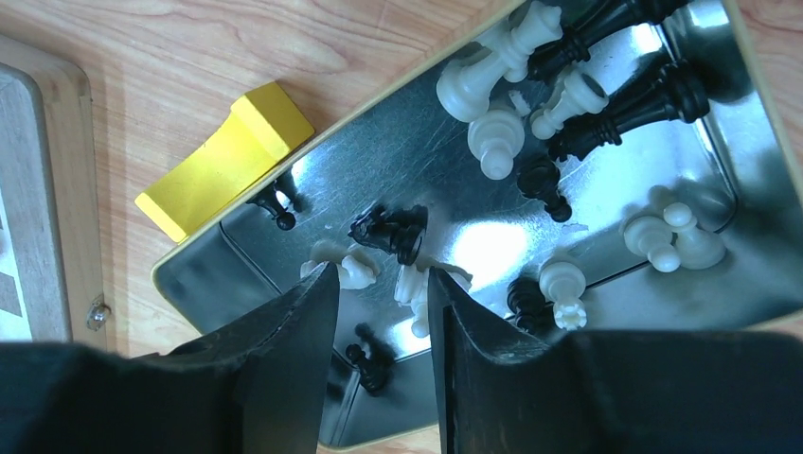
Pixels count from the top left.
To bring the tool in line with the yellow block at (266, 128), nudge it left.
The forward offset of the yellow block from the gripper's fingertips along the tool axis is 3 cm.
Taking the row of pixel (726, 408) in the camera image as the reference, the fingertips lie above it.
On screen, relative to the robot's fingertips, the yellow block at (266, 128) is higher.
